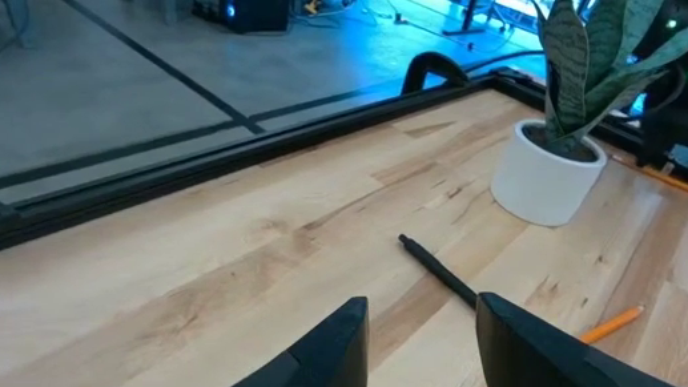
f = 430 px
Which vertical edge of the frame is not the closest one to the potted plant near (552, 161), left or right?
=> left
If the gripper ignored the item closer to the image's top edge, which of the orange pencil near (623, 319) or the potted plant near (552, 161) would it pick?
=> the orange pencil
